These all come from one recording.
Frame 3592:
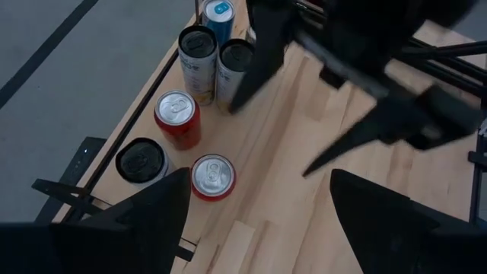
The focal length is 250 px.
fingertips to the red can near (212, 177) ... 0.22 meters
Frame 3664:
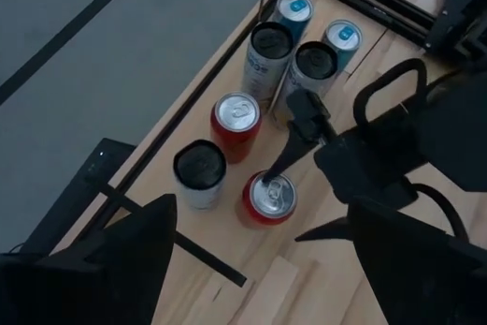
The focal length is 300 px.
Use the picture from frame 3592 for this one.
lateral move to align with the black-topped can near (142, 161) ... 0.13 meters left
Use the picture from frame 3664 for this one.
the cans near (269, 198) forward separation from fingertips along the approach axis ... 0.21 meters
